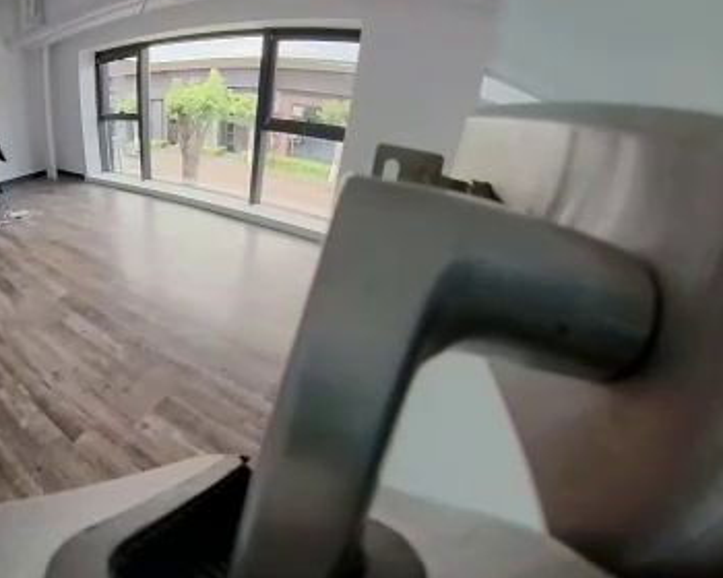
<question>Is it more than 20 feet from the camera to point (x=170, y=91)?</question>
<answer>No.</answer>
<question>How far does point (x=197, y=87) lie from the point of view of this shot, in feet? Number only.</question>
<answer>8.8</answer>
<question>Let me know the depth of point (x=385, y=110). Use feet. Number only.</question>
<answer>7.4</answer>
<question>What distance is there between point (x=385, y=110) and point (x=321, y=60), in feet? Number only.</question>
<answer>2.6</answer>
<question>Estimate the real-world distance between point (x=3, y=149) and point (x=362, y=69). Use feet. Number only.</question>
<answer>15.7</answer>
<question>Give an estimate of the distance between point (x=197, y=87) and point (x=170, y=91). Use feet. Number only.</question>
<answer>1.4</answer>
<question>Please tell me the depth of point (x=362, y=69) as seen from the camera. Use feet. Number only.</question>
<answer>7.2</answer>
